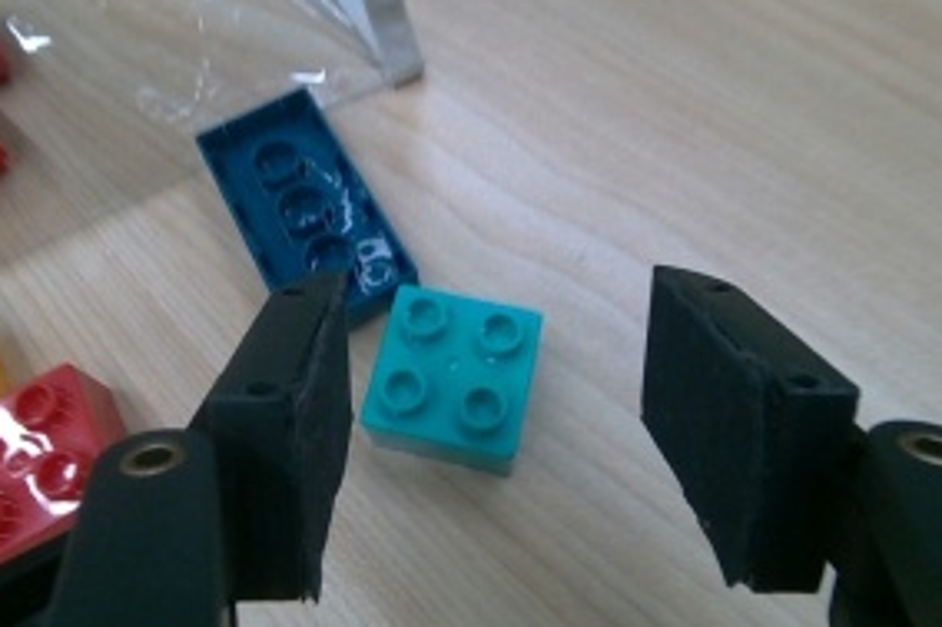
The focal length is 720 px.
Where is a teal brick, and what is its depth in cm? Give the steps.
Pixel: (452, 376)
Edges: (377, 357), (528, 395)
Span in pixels = sqrt((528 - 377)^2 + (395 - 357)^2) = 156 px
True span: about 3.1 cm
Distance = focal length * true span / span in pixels = 720 * 3.1 / 156 = 14.3 cm
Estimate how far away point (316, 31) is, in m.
0.213
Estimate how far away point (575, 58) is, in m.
0.204
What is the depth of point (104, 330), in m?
0.175
